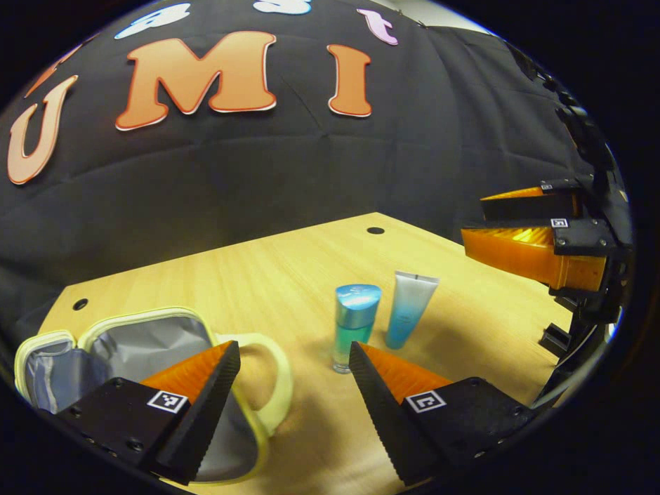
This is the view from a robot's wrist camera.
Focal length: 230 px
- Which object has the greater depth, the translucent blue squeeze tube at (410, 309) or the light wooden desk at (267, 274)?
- the light wooden desk
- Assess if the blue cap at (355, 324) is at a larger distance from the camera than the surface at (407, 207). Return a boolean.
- false
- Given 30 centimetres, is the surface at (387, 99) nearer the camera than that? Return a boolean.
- false
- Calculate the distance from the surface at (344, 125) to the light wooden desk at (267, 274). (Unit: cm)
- 52.7 centimetres
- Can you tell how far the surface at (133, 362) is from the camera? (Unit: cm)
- 19.1 centimetres
